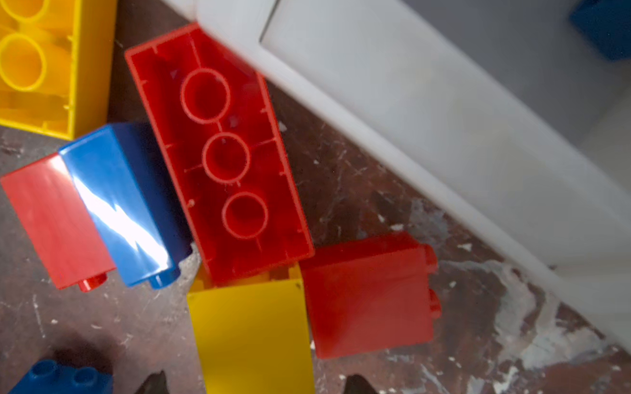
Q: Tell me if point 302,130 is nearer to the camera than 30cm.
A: yes
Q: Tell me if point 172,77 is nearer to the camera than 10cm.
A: yes
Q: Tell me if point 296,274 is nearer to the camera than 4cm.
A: no
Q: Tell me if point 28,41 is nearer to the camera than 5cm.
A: no
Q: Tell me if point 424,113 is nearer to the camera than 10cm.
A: yes
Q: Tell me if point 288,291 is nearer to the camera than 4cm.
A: no
